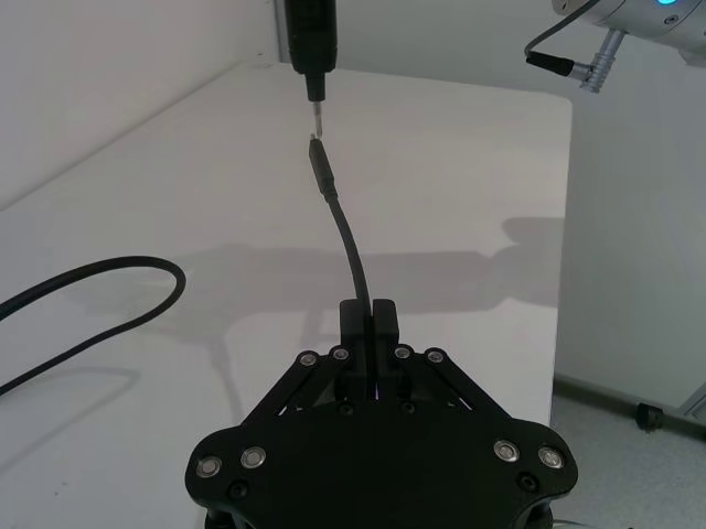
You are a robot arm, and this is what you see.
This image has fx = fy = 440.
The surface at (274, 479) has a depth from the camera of 94 mm.
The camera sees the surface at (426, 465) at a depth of 96 mm.
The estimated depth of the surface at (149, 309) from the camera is 318 mm.
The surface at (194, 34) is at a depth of 621 mm.
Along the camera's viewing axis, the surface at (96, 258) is 361 mm out.
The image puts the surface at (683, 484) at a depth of 872 mm.
